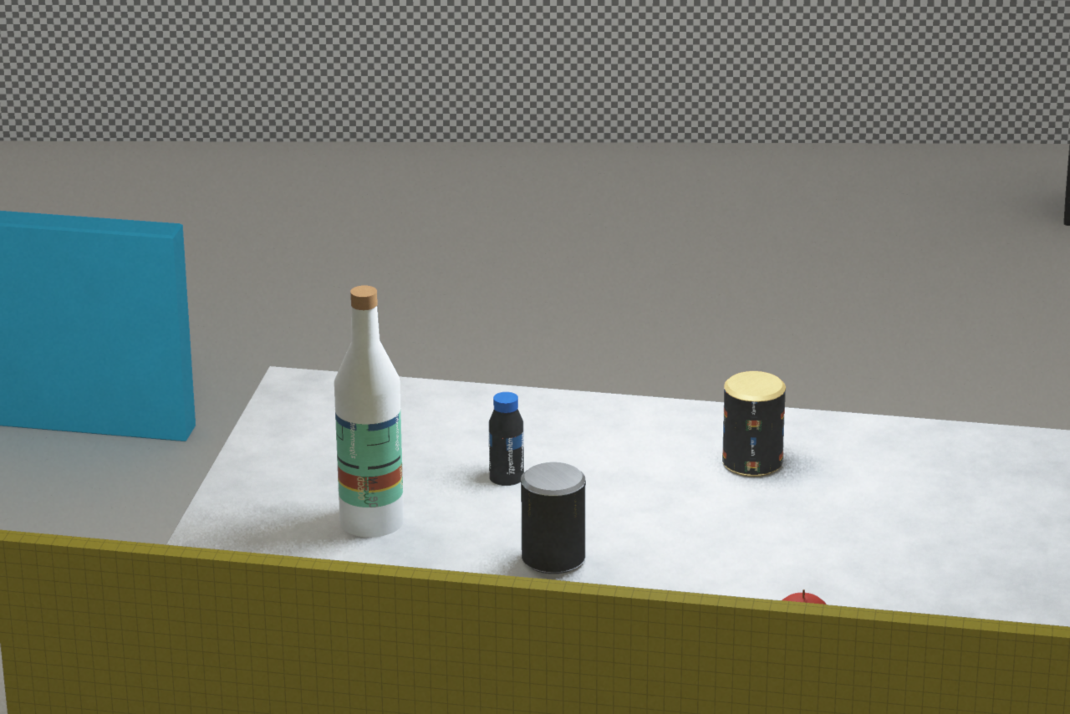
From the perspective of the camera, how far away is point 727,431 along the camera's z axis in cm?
358.2

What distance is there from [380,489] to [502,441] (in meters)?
0.184

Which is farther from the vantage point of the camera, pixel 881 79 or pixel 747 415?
pixel 881 79

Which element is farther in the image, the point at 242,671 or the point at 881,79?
the point at 881,79

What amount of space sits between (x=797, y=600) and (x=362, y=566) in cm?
59.3

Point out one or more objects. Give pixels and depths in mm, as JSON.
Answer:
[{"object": "bottle", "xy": [506, 441], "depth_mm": 3548}]

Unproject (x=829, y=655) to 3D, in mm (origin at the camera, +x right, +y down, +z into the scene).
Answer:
(276, 279, 2778)

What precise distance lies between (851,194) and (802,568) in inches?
105.34

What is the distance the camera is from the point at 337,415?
3.420m

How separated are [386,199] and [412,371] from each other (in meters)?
0.769

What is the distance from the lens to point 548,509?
334.9 cm

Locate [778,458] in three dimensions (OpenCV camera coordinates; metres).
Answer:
(0.296, 0.123, 3.594)

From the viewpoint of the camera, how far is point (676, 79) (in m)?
6.175

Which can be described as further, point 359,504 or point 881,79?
point 881,79

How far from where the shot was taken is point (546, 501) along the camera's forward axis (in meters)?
3.344

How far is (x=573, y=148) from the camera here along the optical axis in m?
6.215

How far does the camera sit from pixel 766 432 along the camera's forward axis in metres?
3.563

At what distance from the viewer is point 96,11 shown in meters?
6.132
